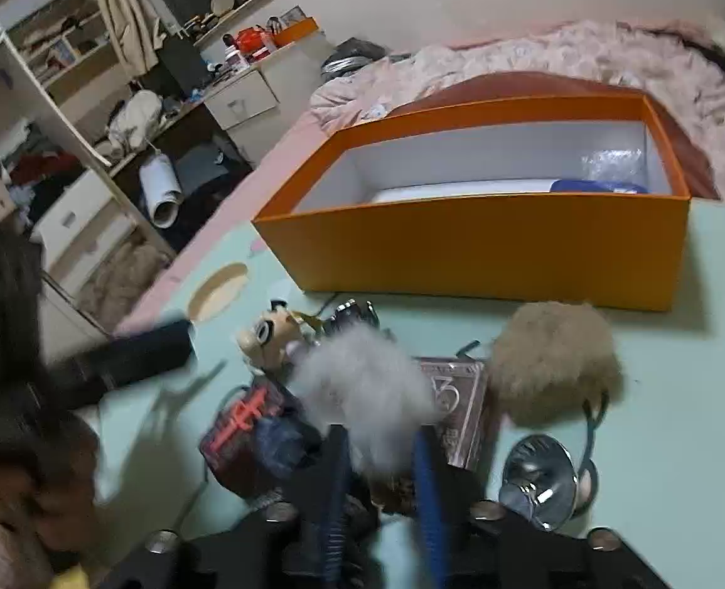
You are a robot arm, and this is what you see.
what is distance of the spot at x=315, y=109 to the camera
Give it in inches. 42.5 inches
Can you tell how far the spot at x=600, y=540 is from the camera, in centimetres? 5.6 centimetres
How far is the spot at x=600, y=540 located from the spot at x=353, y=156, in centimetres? 31.5 centimetres
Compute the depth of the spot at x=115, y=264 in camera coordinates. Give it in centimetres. 136.1 centimetres
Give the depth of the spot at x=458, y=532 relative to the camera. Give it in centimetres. 6.7 centimetres
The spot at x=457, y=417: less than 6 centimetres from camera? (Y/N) N
